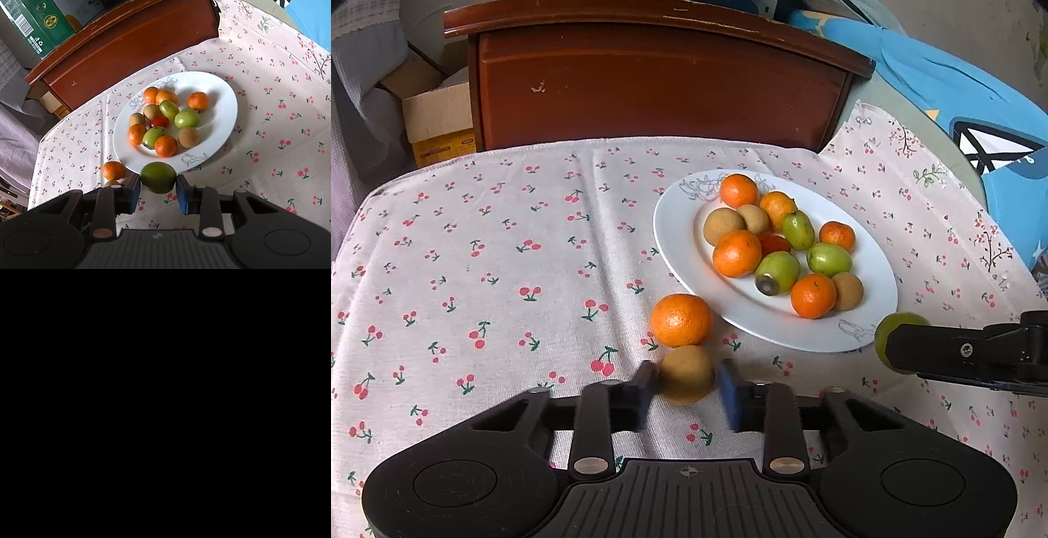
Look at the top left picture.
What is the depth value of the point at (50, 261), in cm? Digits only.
4
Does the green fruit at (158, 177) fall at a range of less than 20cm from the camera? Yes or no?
Yes
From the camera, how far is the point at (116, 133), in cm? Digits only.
31
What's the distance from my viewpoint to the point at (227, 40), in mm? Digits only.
357
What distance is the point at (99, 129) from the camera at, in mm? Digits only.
361
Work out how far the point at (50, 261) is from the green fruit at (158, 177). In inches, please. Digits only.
4
